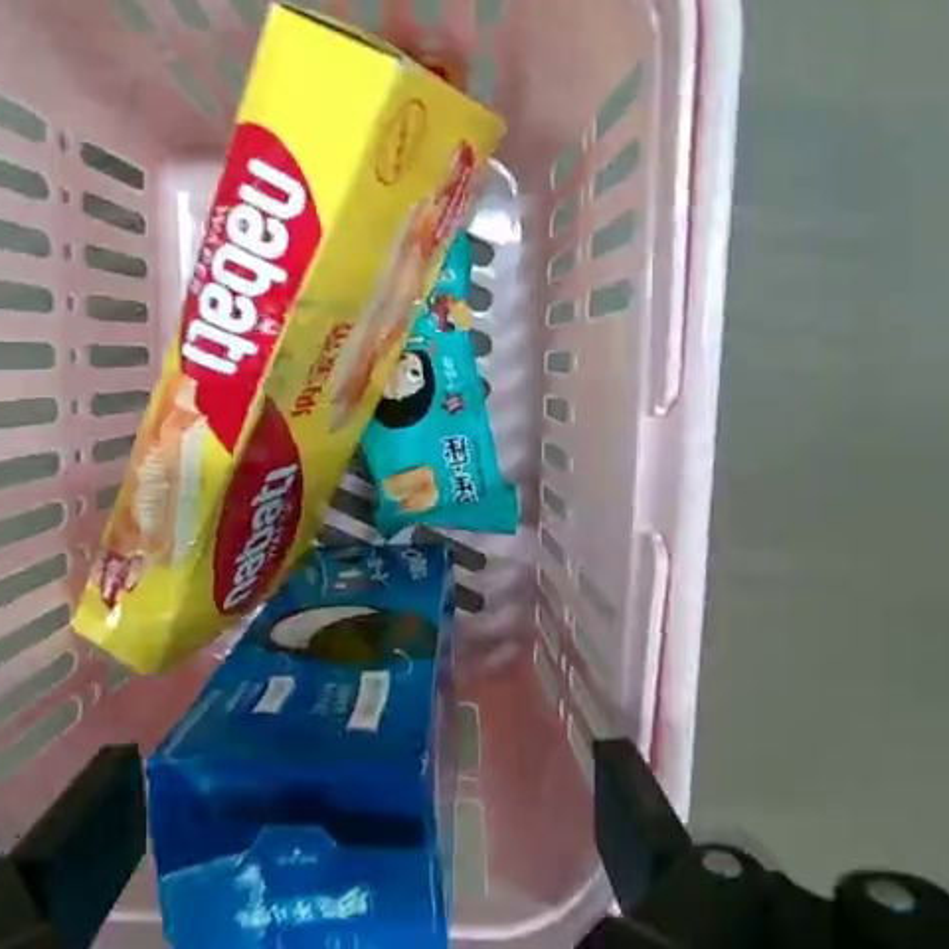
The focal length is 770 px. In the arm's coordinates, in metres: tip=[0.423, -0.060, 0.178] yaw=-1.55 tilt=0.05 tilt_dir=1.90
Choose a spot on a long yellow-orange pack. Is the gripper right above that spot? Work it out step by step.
Long yellow-orange pack: at (356, 153)
Where the gripper would land: (382, 716)
Offset right in the picture ≈ -0.007 m
Offset up in the picture ≈ 0.128 m
Picture right, in the arm's axes = (cos(yaw), sin(yaw)) = (cos(-1.55), sin(-1.55)) = (0.021, -1.000)
Picture up, in the arm's axes = (-sin(yaw), cos(yaw)) = (1.000, 0.021)
Move = offset right × picture right + offset up × picture up = -0.007 × (0.021, -1.000) + 0.128 × (1.000, 0.021) = (0.128, 0.010) m
Goal = tip + move = (0.423, -0.060) + (0.128, 0.010) = (0.551, -0.050) m
Length of the move = √(0.128² + 0.010²) = 0.128 m
Lined up (within 0.02 m)? 0.128 ≥ 0.02, so no
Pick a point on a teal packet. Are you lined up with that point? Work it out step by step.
Teal packet: at (430, 453)
Where the gripper would land: (382, 716)
Offset right in the picture ≈ 0.006 m
Offset up in the picture ≈ 0.046 m
Picture right, in the arm's axes = (cos(yaw), sin(yaw)) = (cos(-1.55), sin(-1.55)) = (0.021, -1.000)
Picture up, in the arm's axes = (-sin(yaw), cos(yaw)) = (1.000, 0.021)
Move = offset right × picture right + offset up × picture up = 0.006 × (0.021, -1.000) + 0.046 × (1.000, 0.021) = (0.046, -0.005) m
Goal = tip + move = (0.423, -0.060) + (0.046, -0.005) = (0.469, -0.065) m
Length of the move = √(0.046² + (-0.005)²) = 0.046 m
Lined up (within 0.02 m)? 0.046 ≥ 0.02, so no
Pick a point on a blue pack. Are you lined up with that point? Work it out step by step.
Blue pack: at (303, 781)
Where the gripper would land: (382, 716)
Offset right in the picture ≈ -0.014 m
Offset up in the picture ≈ -0.007 m
Picture right, in the arm's axes = (cos(yaw), sin(yaw)) = (cos(-1.55), sin(-1.55)) = (0.021, -1.000)
Picture up, in the arm's axes = (-sin(yaw), cos(yaw)) = (1.000, 0.021)
Move = offset right × picture right + offset up × picture up = -0.014 × (0.021, -1.000) + (-0.007) × (1.000, 0.021) = (-0.007, 0.014) m
Goal = tip + move = (0.423, -0.060) + (-0.007, 0.014) = (0.416, -0.046) m
Length of the move = √((-0.007)² + 0.014²) = 0.016 m
Lined up (within 0.02 m)? 0.016 < 0.02, so yes
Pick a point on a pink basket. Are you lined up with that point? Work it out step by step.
Pink basket: at (16, 153)
Where the gripper would land: (382, 716)
Offset right in the picture ≈ -0.108 m
Offset up in the picture ≈ 0.139 m
Picture right, in the arm's axes = (cos(yaw), sin(yaw)) = (cos(-1.55), sin(-1.55)) = (0.021, -1.000)
Picture up, in the arm's axes = (-sin(yaw), cos(yaw)) = (1.000, 0.021)
Move = offset right × picture right + offset up × picture up = -0.108 × (0.021, -1.000) + 0.139 × (1.000, 0.021) = (0.137, 0.111) m
Goal = tip + move = (0.423, -0.060) + (0.137, 0.111) = (0.560, 0.051) m
Length of the move = √(0.137² + 0.111²) = 0.176 m
Lined up (within 0.02 m)? 0.176 ≥ 0.02, so no
